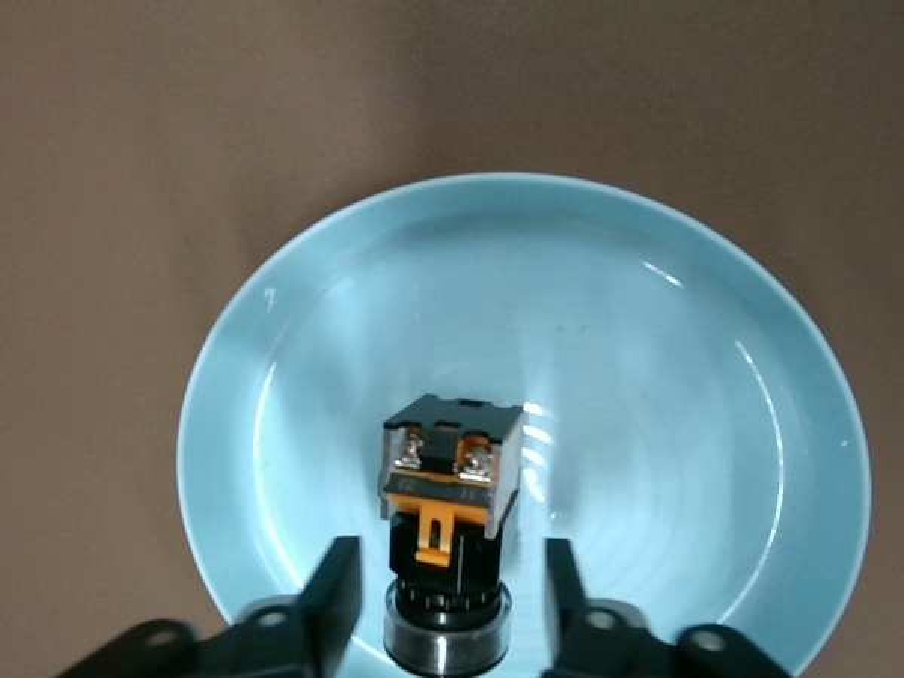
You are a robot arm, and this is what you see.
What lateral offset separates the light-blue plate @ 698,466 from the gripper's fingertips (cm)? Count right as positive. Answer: +6.9
